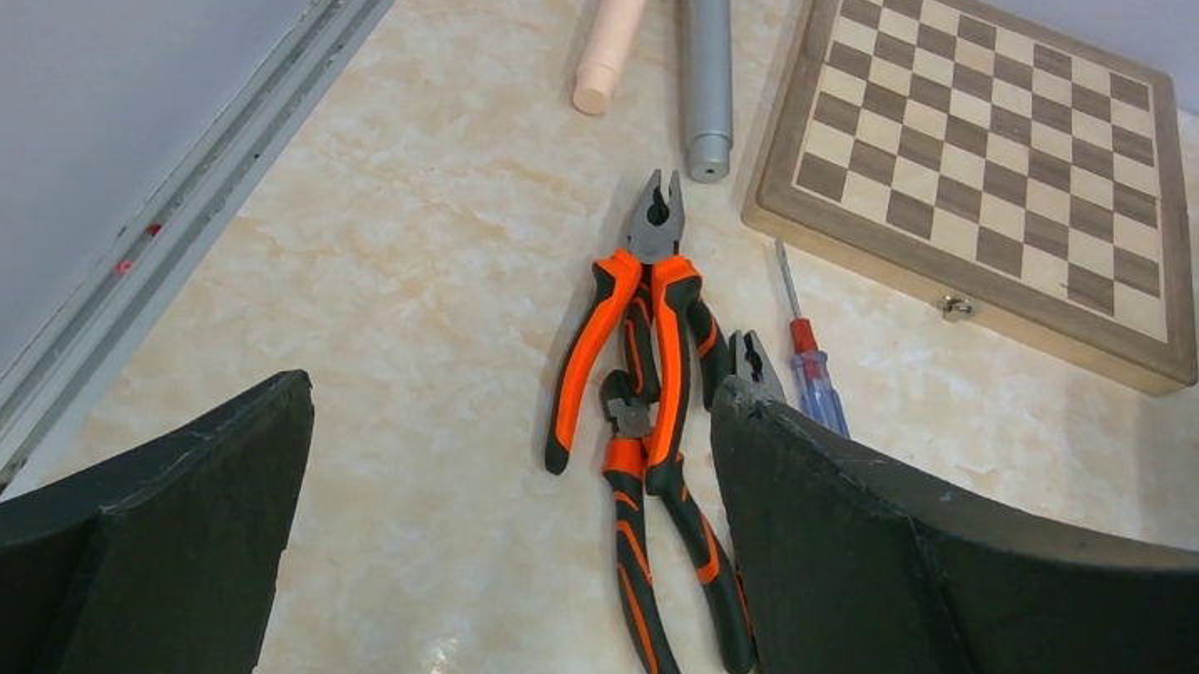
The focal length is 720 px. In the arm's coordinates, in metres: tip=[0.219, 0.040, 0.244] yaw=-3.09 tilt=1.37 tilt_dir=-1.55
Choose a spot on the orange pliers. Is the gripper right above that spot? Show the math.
Orange pliers: pixel (647, 260)
Spot straight below the gripper: (437, 567)
Gap right in the image ≈ 0.110 m
Gap up in the image ≈ 0.163 m
Image right, in the arm's axes = (cos(yaw), sin(yaw)) = (cos(-3.09), sin(-3.09)) = (-0.999, -0.052)
Image up, in the arm's axes = (-sin(yaw), cos(yaw)) = (0.052, -0.999)
Move = gap right × image right + gap up × image up = 0.110 × (-0.999, -0.052) + 0.163 × (0.052, -0.999) = (-0.101, -0.169) m
Target = tip + move = (0.219, 0.040) + (-0.101, -0.169) = (0.118, -0.129) m
Distance to move = √((-0.101)² + (-0.169)²) = 0.197 m
Lined up (within 0.02 m)? 0.197 ≥ 0.02, so no
